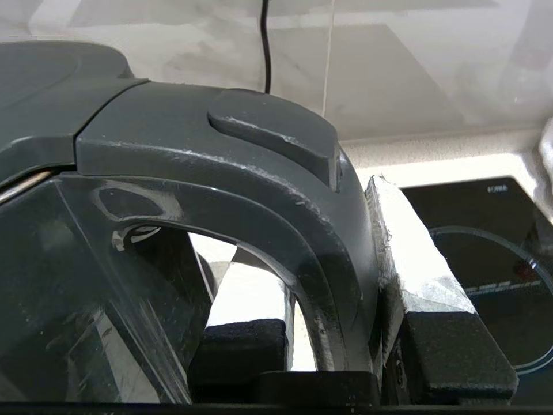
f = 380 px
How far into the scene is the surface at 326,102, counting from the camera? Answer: 49.9 cm
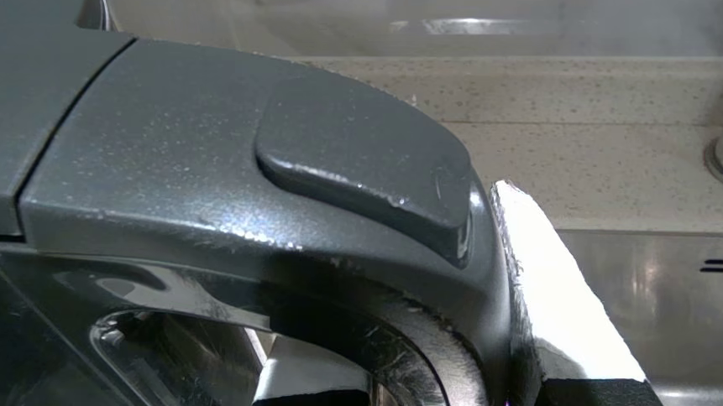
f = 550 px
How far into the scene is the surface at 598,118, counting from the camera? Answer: 35.4 cm
